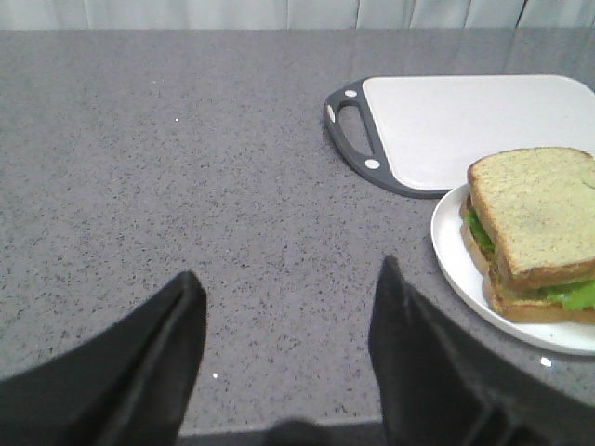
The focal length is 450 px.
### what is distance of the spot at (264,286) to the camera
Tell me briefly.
Around 36.0 cm.

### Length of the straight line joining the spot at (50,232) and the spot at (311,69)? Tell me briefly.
41.1 cm

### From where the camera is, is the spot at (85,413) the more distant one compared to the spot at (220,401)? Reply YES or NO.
NO

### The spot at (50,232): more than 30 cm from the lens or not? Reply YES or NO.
YES

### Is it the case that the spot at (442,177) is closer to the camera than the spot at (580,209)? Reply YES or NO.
NO

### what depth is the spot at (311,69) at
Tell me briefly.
The depth is 65.7 cm.

